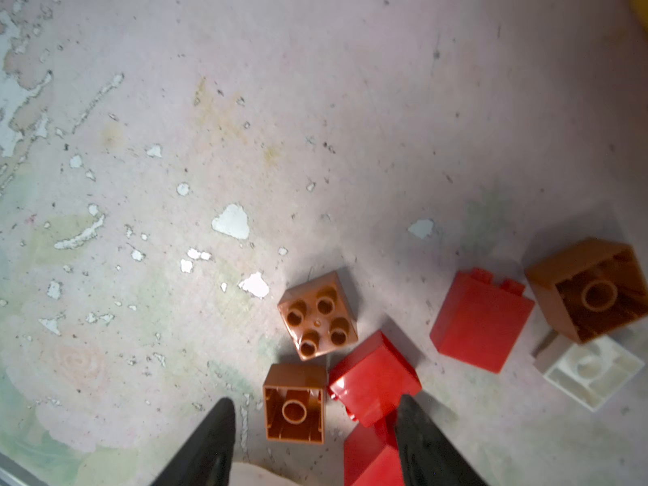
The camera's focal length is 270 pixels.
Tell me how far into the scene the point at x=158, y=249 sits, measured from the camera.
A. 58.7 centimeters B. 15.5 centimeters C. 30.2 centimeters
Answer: B.
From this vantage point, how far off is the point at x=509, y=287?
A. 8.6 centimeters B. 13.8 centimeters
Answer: B.
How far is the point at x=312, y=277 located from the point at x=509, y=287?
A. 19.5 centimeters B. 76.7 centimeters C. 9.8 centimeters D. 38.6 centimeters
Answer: C.
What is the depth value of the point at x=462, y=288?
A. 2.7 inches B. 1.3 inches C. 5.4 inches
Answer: C.
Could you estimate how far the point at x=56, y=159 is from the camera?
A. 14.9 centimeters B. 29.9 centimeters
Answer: A.
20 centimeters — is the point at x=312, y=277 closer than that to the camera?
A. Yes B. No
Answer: A.
